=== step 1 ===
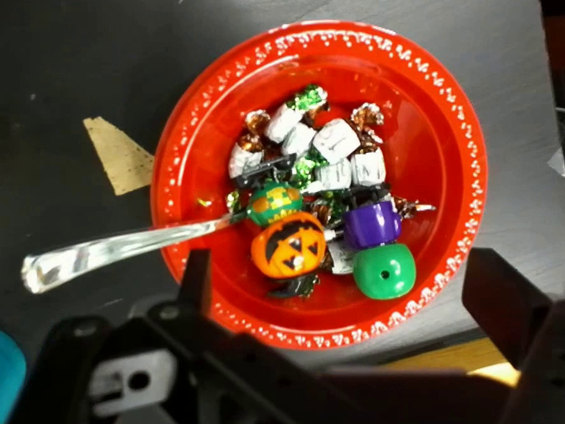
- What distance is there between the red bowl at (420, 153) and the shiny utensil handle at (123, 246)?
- 6.7 in
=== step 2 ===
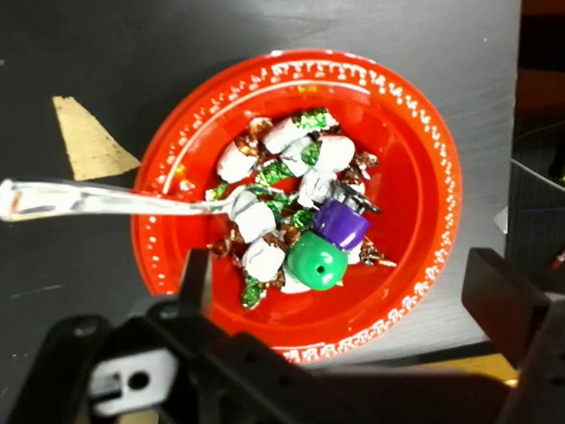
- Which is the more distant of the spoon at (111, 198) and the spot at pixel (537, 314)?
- the spoon at (111, 198)
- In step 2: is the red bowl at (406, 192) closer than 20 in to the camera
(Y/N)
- Y
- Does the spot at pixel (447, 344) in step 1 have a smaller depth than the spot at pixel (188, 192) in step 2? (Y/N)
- N
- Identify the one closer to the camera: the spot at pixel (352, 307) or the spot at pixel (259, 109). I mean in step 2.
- the spot at pixel (259, 109)
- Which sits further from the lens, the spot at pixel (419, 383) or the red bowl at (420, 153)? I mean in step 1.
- the red bowl at (420, 153)
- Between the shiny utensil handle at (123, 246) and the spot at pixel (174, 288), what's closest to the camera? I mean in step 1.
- the shiny utensil handle at (123, 246)
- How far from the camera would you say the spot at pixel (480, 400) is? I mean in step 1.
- 3.6 in
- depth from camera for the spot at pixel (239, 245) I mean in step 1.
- 10.7 in
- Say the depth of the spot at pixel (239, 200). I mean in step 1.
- 10.7 in
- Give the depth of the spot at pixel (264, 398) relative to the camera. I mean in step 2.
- 3.2 in
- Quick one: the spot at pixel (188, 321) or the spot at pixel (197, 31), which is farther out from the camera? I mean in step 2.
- the spot at pixel (197, 31)
